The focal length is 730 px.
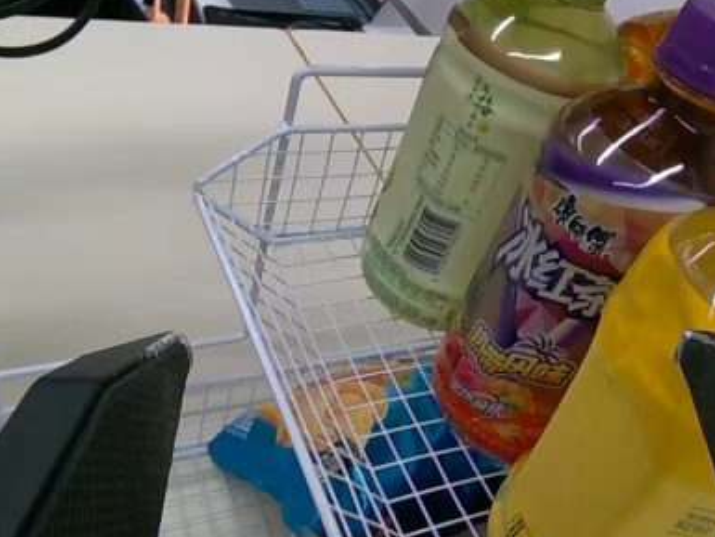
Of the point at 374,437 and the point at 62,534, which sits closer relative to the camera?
the point at 62,534

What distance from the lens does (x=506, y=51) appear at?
23.5cm

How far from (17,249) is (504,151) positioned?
14.30 inches

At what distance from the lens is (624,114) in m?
0.188

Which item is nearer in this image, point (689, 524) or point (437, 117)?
point (689, 524)

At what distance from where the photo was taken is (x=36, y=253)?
48.9cm

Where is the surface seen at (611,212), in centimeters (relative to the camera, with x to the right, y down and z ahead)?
(6.6, -1.4, 18.6)

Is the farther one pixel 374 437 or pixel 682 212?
pixel 374 437

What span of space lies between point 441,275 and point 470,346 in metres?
0.058

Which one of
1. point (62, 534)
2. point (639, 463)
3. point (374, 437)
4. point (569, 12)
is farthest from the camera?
point (374, 437)

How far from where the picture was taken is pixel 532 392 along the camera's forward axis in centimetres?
22.7

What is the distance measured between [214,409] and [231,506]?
6.0cm

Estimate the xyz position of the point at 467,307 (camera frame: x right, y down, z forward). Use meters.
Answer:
(0.037, 0.013, 0.244)

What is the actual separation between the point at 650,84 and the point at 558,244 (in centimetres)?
4.8

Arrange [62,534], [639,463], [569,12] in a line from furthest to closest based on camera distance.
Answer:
1. [569,12]
2. [639,463]
3. [62,534]

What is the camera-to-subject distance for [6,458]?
0.066m

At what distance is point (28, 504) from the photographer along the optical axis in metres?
0.062

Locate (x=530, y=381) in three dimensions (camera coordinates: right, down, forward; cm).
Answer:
(5.4, 3.6, 22.5)

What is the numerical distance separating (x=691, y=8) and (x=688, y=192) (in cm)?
4.4

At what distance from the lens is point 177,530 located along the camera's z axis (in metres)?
0.370

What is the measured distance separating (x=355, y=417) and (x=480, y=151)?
0.150m

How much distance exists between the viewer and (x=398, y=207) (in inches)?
11.56

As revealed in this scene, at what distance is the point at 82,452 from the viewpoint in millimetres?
68
